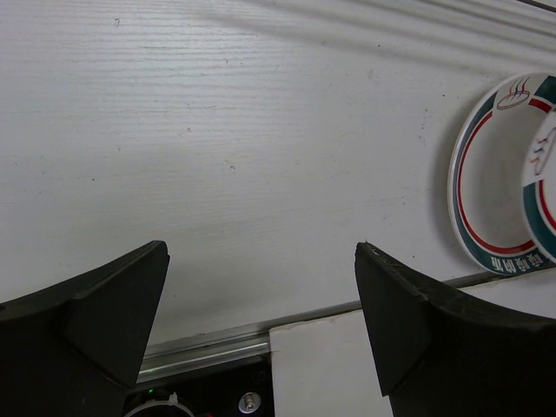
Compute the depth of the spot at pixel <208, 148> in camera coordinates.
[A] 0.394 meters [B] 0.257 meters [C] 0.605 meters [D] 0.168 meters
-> [B] 0.257 meters
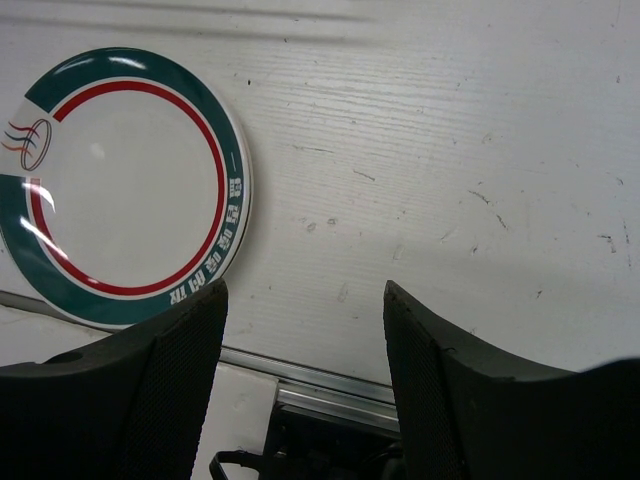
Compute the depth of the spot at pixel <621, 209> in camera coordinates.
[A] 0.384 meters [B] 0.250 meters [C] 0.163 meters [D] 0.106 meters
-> [B] 0.250 meters
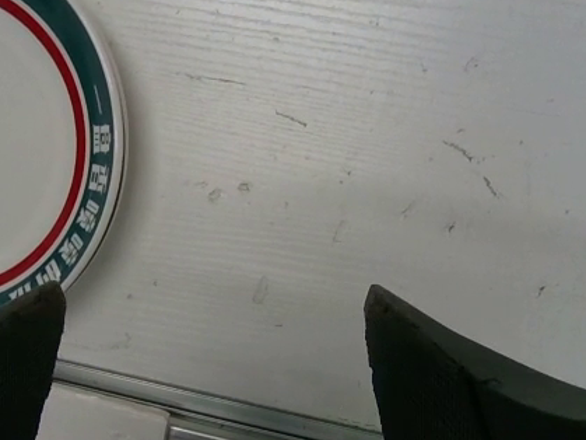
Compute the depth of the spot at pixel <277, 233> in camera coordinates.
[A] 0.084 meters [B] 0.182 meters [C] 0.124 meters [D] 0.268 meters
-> [D] 0.268 meters
